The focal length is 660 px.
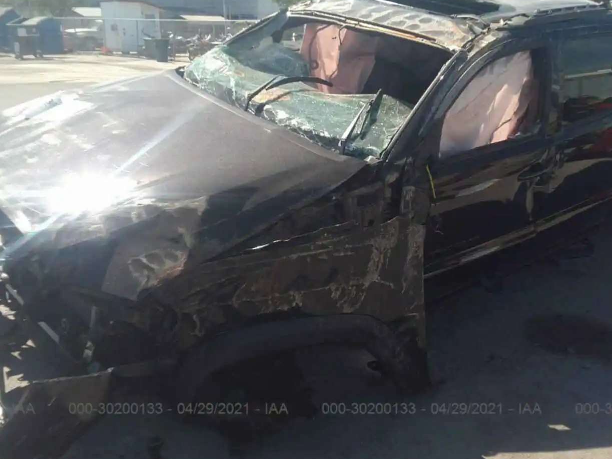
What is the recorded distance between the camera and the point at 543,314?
4387 millimetres

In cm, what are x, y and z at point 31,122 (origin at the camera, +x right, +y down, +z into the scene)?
(-158, -62, 383)

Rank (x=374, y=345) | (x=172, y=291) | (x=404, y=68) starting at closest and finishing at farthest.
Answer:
1. (x=172, y=291)
2. (x=374, y=345)
3. (x=404, y=68)

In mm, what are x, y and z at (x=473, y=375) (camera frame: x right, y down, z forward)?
(916, 796, 3625)

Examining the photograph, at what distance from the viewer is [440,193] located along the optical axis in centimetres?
316

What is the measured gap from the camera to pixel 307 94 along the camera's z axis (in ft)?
11.6

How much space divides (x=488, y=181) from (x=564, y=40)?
3.44ft

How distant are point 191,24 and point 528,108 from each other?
31.2m

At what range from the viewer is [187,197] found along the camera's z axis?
262 cm

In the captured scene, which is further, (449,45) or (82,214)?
(449,45)

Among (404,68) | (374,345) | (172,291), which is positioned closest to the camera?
(172,291)

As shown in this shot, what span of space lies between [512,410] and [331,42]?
2356 millimetres

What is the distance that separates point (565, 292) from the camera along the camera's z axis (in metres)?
4.73

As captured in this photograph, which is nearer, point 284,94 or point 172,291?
point 172,291

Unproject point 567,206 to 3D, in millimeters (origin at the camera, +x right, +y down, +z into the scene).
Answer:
(1623, -140, 4093)

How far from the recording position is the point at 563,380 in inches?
143

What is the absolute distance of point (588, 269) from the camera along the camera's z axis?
5110 millimetres

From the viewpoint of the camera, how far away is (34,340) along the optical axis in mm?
2878

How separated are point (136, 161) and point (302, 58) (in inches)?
63.2

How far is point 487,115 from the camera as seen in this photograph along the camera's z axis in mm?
3515

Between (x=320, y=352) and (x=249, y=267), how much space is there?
1400 mm

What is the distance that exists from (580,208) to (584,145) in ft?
1.52

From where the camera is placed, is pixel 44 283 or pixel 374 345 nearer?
pixel 44 283
